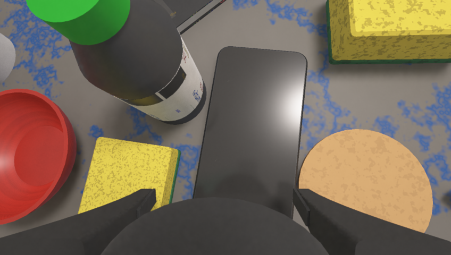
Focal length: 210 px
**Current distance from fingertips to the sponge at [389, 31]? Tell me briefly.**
14.3 centimetres, roughly.

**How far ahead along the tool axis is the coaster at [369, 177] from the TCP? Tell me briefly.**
3.0 centimetres in the pointing direction.

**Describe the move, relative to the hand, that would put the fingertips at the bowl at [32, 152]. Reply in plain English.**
16.6 centimetres to the left, 0.8 centimetres up and 5.5 centimetres forward from the fingertips.

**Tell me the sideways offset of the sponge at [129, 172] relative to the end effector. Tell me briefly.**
Estimate: 6.6 centimetres to the left.

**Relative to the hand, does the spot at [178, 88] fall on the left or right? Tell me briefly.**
Going by the photo, left.

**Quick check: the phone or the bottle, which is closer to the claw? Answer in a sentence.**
The phone is closer.

